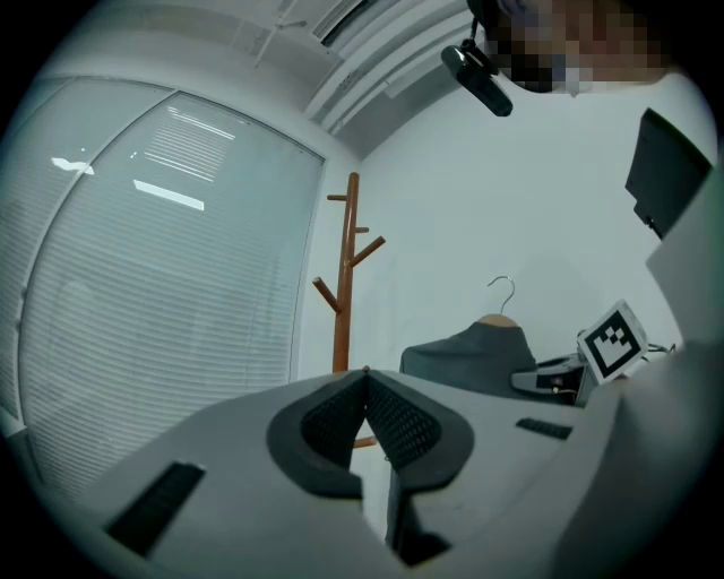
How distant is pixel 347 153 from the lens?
1.12 metres

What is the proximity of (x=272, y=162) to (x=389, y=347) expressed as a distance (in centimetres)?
101.3

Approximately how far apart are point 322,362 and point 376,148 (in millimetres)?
1430

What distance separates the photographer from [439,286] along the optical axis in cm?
55.8

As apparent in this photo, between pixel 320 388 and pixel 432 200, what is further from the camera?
pixel 432 200

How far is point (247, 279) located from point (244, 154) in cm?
62.1

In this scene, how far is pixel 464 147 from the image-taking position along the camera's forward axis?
0.59 metres

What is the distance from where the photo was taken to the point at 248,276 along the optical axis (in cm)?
52.0

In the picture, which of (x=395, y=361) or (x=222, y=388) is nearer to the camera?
(x=222, y=388)

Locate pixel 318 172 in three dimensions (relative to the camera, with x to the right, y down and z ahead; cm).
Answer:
(-26.1, -67.4, 86.6)

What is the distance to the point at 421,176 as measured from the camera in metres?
0.72

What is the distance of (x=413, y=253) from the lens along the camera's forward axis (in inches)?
25.86

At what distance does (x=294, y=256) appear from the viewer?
2.158 feet

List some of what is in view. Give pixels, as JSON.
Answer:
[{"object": "garment", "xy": [468, 356]}]

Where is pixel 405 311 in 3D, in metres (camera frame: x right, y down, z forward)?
(0.156, 0.087, 0.618)

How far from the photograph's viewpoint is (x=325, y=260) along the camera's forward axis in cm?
74.7

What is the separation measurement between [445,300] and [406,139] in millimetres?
1055
